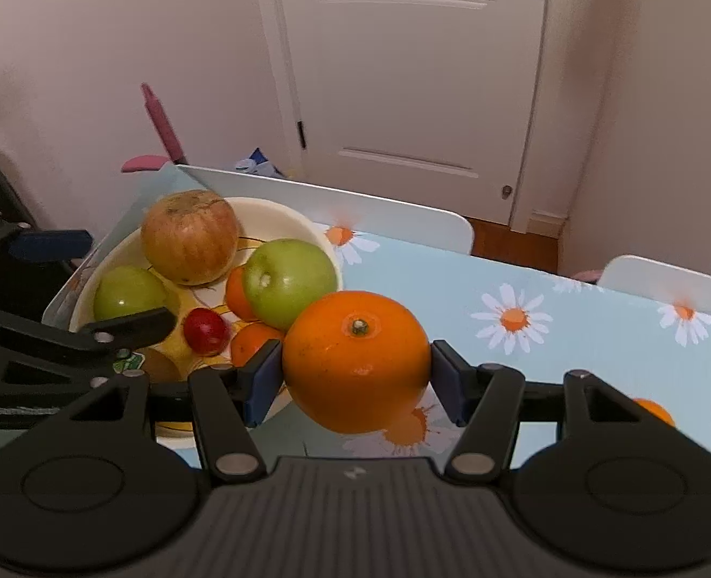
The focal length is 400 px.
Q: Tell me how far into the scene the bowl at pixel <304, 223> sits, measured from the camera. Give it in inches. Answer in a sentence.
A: Seen from the camera, the bowl at pixel <304, 223> lies at a depth of 11.1 inches.
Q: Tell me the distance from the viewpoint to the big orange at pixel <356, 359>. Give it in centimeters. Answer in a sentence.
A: Relative to the camera, the big orange at pixel <356, 359> sits at a depth of 12.1 centimeters.
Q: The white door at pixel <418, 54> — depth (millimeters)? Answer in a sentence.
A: The white door at pixel <418, 54> appears at a camera distance of 976 millimeters.
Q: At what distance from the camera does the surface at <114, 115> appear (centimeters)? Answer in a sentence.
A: The depth of the surface at <114, 115> is 68.4 centimeters.
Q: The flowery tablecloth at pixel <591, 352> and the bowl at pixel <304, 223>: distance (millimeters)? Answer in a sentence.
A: The distance of the flowery tablecloth at pixel <591, 352> from the bowl at pixel <304, 223> is about 221 millimeters.
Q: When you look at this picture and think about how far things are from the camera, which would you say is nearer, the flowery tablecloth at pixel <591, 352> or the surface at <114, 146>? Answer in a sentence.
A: Looking at the flowery tablecloth at pixel <591, 352> and the surface at <114, 146>, what sits nearer the lens is the flowery tablecloth at pixel <591, 352>.
